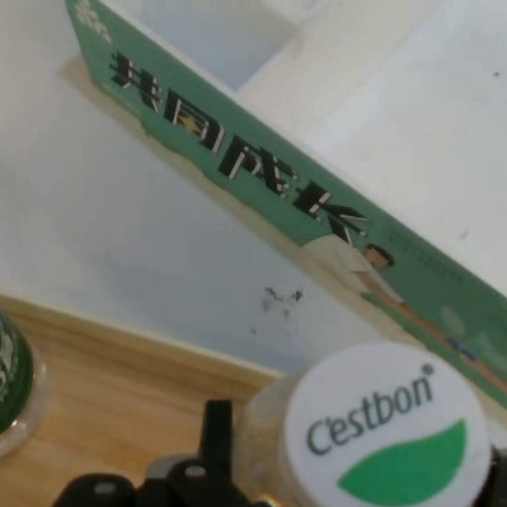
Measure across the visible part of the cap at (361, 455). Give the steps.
Physical size ≈ 3.8 cm
Opposite edges: (295, 493), (473, 392)
Apparent size = sqrt((473 - 295)^2 + (493 - 392)^2) = 205 px
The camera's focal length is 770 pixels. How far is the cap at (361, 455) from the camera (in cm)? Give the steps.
Depth = focal length * physical size / apparent size = 770 * 3.8 / 205 = 14.3 cm
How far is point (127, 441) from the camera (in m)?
0.329
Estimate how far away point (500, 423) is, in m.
0.319
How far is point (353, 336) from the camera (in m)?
0.342
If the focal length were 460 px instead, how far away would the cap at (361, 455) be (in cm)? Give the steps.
Depth = focal length * physical size / apparent size = 460 * 3.8 / 205 = 8.5 cm
